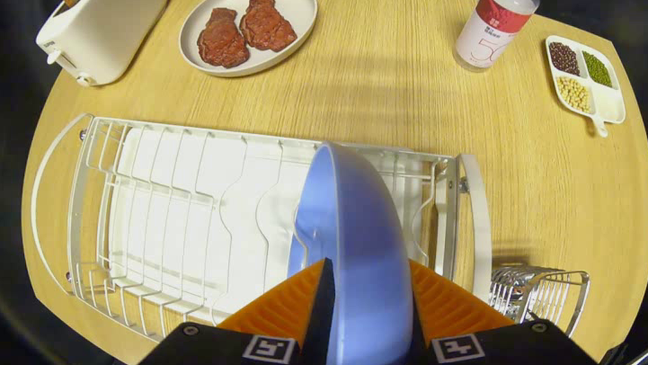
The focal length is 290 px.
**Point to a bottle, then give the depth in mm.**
column 500, row 18, 201 mm

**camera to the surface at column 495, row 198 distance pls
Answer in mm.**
271 mm.

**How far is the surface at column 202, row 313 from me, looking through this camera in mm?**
271 mm.

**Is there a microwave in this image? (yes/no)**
No.

